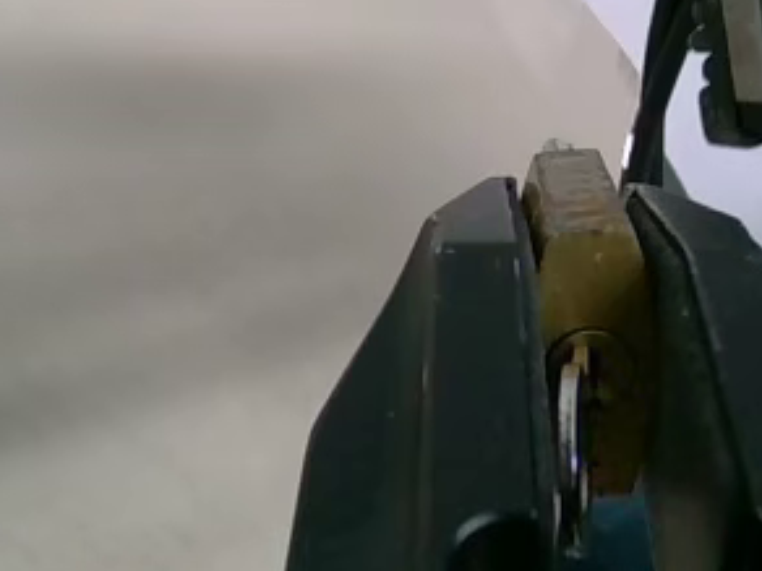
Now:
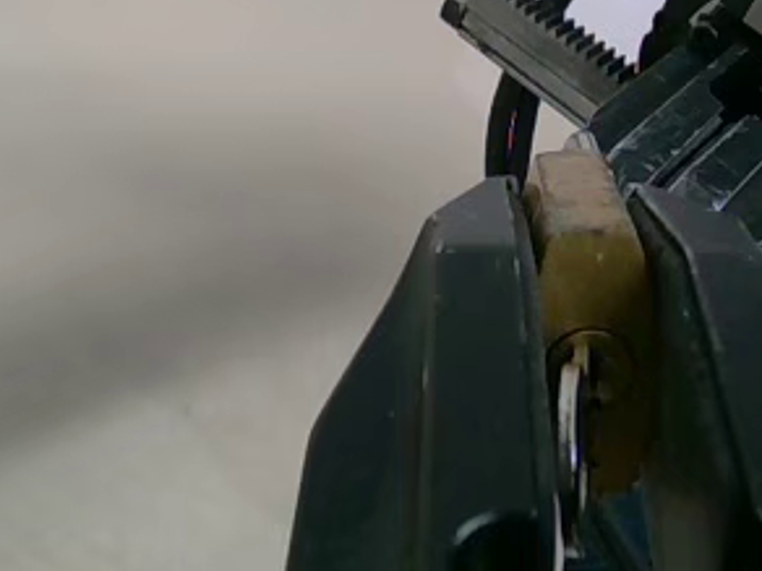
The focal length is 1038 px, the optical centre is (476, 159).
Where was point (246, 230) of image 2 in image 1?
[268, 121]
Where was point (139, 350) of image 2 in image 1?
[155, 222]
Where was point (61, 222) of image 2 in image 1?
[86, 84]
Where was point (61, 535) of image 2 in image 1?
[65, 391]
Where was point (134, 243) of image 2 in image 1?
[157, 116]
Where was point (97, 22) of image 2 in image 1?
out of view
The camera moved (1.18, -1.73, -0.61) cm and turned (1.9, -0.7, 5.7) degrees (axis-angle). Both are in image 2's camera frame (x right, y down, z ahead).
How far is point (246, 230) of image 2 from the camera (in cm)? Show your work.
In image 1: (268, 121)
Lens distortion: small
Without the rotation = (268, 121) rotated by (-1.9, 0.7, -5.7) degrees = (280, 176)
Disparity in y = 176 − 230 = -54 px
Pixels from centre = 176 − 159 = 17 px
Depth = (focal length × move down − pixels from centre × move ahead) / disparity = (1038 × (-1.73) − 17 × (-0.61)) / (-54) = (-1795.74 − (-10.37)) / (-54) = -1785.37 / (-54) = 33.1 cm
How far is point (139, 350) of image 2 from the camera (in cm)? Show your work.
In image 1: (155, 222)
Lens distortion: small
Without the rotation = (155, 222) rotated by (-1.9, 0.7, -5.7) degrees = (177, 287)
Disparity in y = 287 − 350 = -63 px
Pixels from centre = 287 − 159 = 128 px
Depth = (focal length × move down − pixels from centre × move ahead) / disparity = (1038 × (-1.73) − 128 × (-0.61)) / (-63) = (-1795.74 − (-78.08)) / (-63) = -1717.66 / (-63) = 27.3 cm
